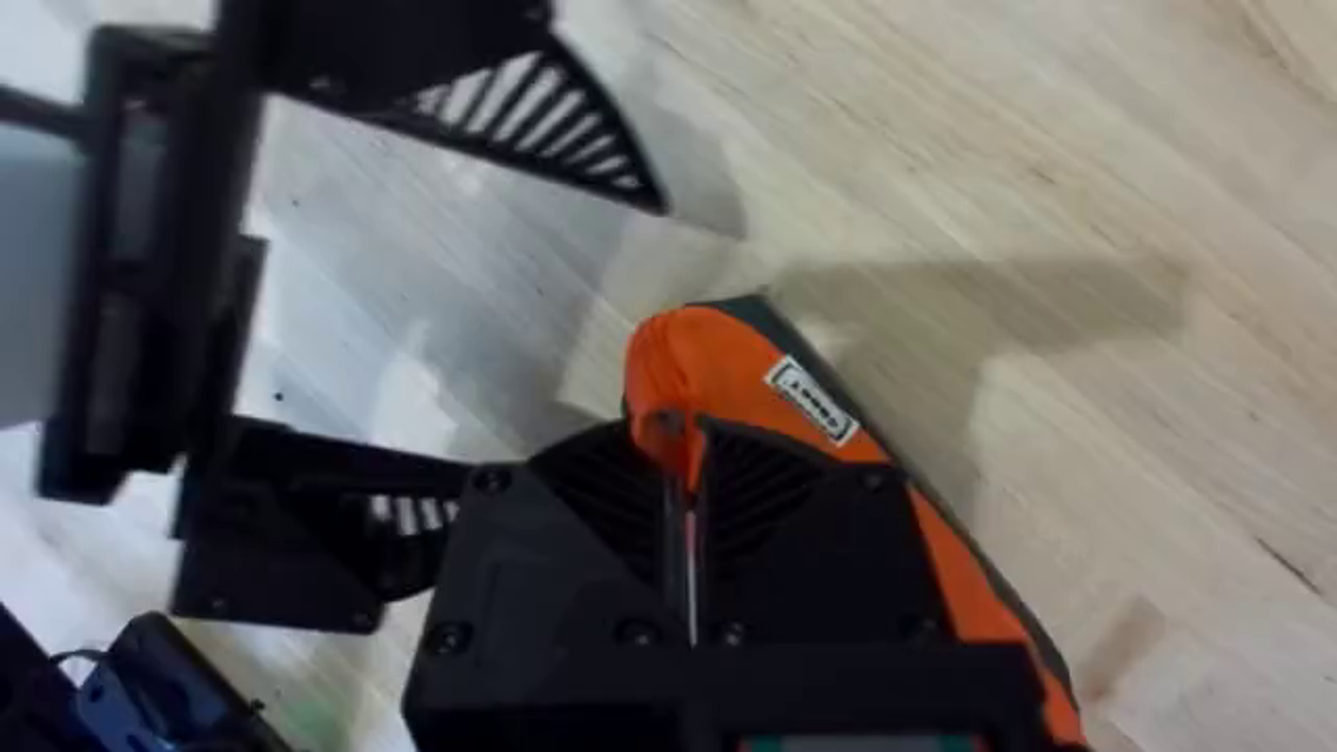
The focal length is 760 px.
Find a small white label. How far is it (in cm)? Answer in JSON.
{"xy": [790, 379], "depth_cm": 26.8}
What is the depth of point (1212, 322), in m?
0.29
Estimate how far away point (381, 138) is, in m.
0.36
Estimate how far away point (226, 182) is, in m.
0.15
